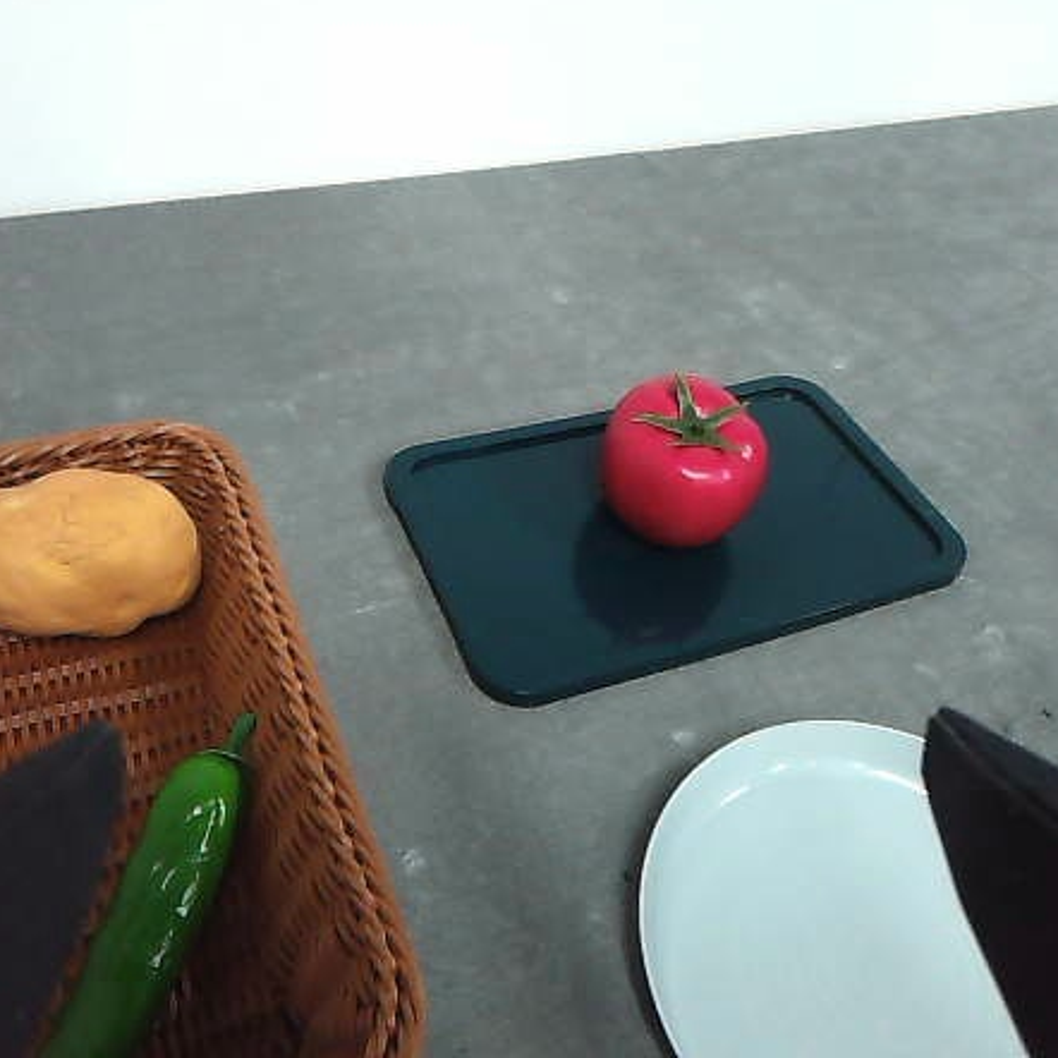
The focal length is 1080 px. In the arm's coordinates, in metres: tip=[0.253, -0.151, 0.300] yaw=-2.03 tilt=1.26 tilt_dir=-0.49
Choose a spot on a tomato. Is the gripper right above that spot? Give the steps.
Tomato: pixel (683, 455)
Where the gripper would land: below the image
Gap right in the image: about 0.090 m
Gap up in the image: about 0.320 m
Image right, in the arm's axes = (cos(yaw), sin(yaw)) = (cos(-2.03), sin(-2.03)) = (-0.443, -0.896)
Image up, in the arm's axes = (-sin(yaw), cos(yaw)) = (0.896, -0.443)
Move = gap right * image right + gap up * image up = 0.090 * (-0.443, -0.896) + 0.320 * (0.896, -0.443) = (0.247, -0.222) m
Goal = tip + move = (0.253, -0.151) + (0.247, -0.222) = (0.500, -0.373) m
Distance to move = sqrt(0.247^2 + (-0.222)^2) = 0.332 m
Lined up (within 0.02 m)? 0.332 >= 0.02, so no
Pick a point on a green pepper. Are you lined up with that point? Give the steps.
Green pepper: pixel (168, 891)
Where the gripper would land: below the image
Gap right in the image: about -0.093 m
Gap up in the image: about 0.114 m
Image right, in the arm's axes = (cos(yaw), sin(yaw)) = (cos(-2.03), sin(-2.03)) = (-0.443, -0.896)
Image up, in the arm's axes = (-sin(yaw), cos(yaw)) = (0.896, -0.443)
Move = gap right * image right + gap up * image up = -0.093 * (-0.443, -0.896) + 0.114 * (0.896, -0.443) = (0.143, 0.033) m
Goal = tip + move = (0.253, -0.151) + (0.143, 0.033) = (0.396, -0.118) m
Distance to move = sqrt(0.143^2 + 0.033^2) = 0.147 m
Lined up (within 0.02 m)? 0.147 >= 0.02, so no
